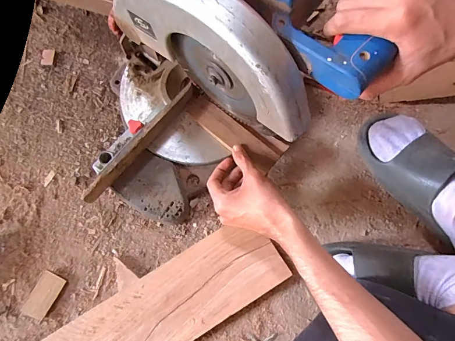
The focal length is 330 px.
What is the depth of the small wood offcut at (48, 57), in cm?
54.8
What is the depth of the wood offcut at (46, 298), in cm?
45.9
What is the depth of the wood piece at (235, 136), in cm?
47.2
